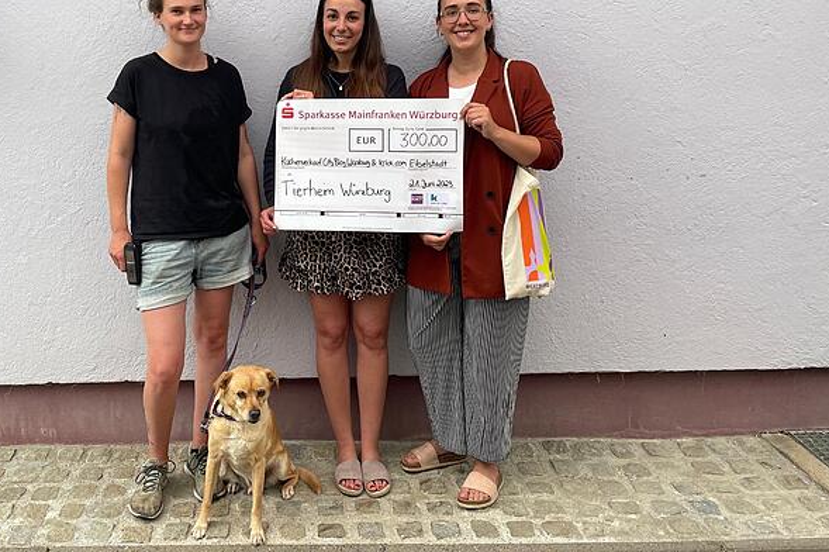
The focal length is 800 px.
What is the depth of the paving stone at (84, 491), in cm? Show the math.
Opposite edges: (66, 492), (96, 490)
Real span ≈ 14.0 cm
Span in pixels = √((96 - 66)² + (492 - 490)²) = 30 px
Depth = focal length × real span / span in pixels = 800 × 14.0 / 30 = 373.3 cm
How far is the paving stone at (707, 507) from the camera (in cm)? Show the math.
Opposite edges: (691, 506), (719, 506)
Real span ≈ 12.5 cm
Span in pixels = 719 - 691 = 28 px
Depth = focal length × real span / span in pixels = 800 × 12.5 / 28 = 357.1 cm
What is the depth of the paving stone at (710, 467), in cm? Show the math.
Opposite edges: (691, 466), (725, 468)
Real span ≈ 16.4 cm
Span in pixels = √((725 - 691)² + (468 - 466)²) = 34 px
Depth = focal length × real span / span in pixels = 800 × 16.4 / 34 = 385.9 cm
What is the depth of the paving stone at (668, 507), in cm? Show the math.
Opposite edges: (652, 508), (685, 508)
Real span ≈ 14.8 cm
Span in pixels = 685 - 652 = 33 px
Depth = focal length × real span / span in pixels = 800 × 14.8 / 33 = 358.8 cm
